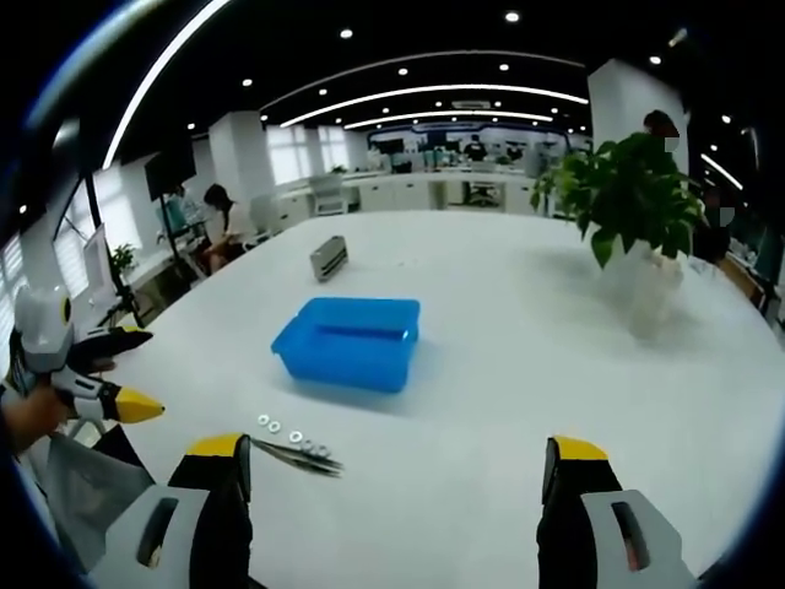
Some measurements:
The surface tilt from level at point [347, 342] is 1°.
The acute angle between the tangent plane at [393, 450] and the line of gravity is 90°.
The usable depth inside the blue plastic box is 5 centimeters.
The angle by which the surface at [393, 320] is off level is 81°.
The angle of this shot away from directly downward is 60°.
